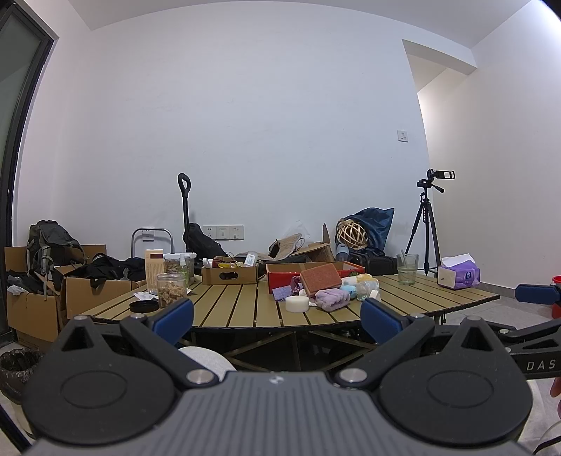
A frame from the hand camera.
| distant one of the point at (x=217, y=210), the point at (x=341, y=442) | the point at (x=217, y=210) |
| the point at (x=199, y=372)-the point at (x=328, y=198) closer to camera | the point at (x=199, y=372) |
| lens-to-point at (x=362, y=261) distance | 110 cm |
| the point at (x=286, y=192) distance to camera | 164 cm |
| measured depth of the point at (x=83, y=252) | 140 cm |
